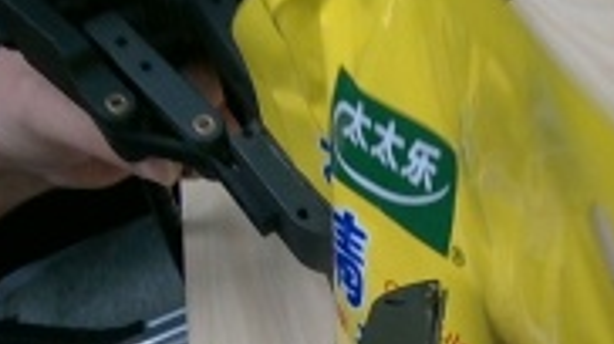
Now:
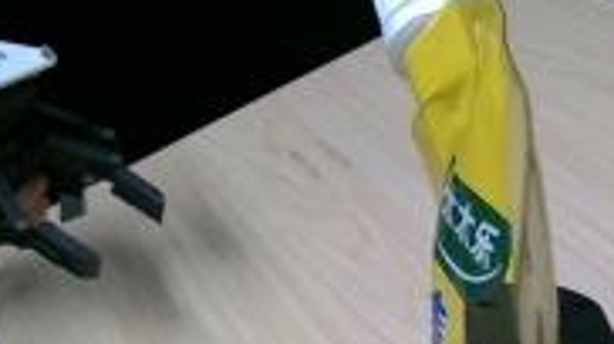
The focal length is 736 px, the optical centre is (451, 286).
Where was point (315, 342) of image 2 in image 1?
out of view
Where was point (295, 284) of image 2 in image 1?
out of view
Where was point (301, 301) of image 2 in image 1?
out of view
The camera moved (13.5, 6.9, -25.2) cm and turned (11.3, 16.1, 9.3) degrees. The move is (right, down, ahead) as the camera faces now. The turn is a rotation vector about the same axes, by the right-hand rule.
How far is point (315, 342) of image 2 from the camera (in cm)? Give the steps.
In image 1: out of view, so can't triangulate
Depth by eye ≈ 46.5 cm
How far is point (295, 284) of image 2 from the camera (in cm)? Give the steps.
In image 1: out of view, so can't triangulate
Depth by eye ≈ 50.6 cm
